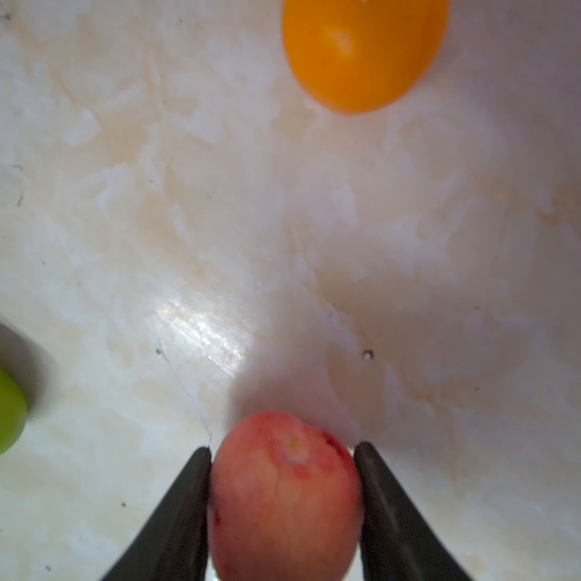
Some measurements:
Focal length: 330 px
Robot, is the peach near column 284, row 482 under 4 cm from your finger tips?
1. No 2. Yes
2.
